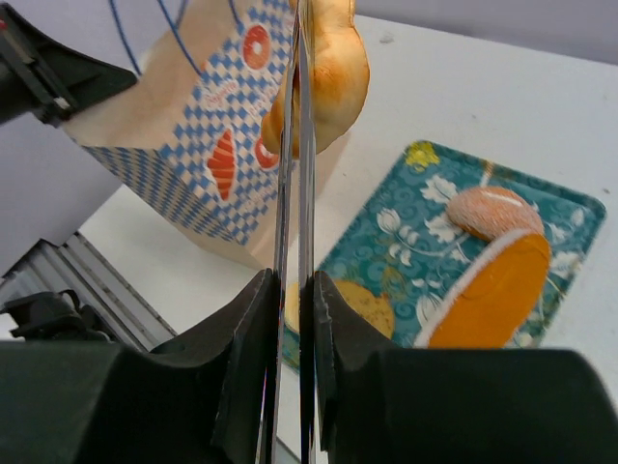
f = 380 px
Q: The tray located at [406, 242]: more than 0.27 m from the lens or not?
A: Yes
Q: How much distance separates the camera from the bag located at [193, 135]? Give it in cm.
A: 34.5
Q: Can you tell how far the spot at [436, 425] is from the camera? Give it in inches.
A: 1.2
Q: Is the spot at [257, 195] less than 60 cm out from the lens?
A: Yes
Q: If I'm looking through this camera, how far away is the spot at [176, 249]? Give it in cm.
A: 62.6
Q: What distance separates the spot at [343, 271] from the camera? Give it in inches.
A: 20.3
